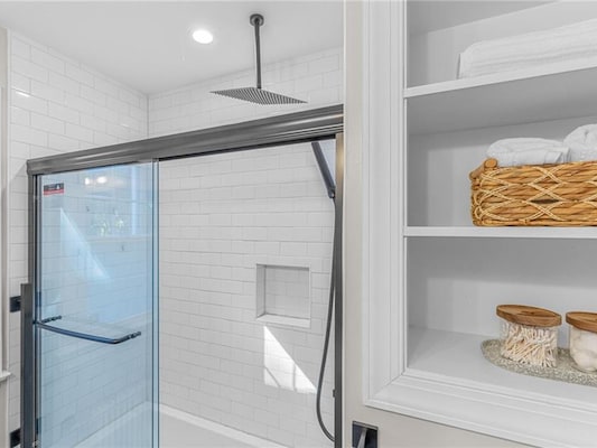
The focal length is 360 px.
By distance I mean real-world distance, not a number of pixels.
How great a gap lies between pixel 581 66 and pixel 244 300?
178 cm

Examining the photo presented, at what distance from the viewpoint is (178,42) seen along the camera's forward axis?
1759 mm

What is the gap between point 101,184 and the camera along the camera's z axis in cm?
144

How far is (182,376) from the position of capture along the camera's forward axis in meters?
2.22

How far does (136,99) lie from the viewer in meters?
2.33

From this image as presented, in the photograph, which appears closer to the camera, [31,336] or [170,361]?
[31,336]

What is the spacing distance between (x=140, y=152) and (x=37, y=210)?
0.80 m

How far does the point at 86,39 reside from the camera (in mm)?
1710

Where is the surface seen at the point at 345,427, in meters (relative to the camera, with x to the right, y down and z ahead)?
(0.10, 0.44, 0.78)

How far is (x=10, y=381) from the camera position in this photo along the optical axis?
1.60 meters

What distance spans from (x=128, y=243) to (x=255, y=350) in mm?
1033

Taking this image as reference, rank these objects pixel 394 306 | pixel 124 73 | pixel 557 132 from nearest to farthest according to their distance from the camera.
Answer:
pixel 394 306
pixel 557 132
pixel 124 73

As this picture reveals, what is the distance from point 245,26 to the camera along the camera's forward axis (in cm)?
165

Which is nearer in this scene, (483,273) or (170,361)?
(483,273)

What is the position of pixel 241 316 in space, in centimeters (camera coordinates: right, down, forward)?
(-34, 54, 208)

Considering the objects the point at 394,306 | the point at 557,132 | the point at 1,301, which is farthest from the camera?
the point at 1,301

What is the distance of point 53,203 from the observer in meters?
1.62

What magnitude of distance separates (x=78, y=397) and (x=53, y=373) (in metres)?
0.19

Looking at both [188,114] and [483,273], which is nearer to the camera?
[483,273]

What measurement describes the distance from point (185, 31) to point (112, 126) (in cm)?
83

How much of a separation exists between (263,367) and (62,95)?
185 cm

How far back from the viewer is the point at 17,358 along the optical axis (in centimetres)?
163

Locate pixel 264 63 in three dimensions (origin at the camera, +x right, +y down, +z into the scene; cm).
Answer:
(-19, -91, 203)
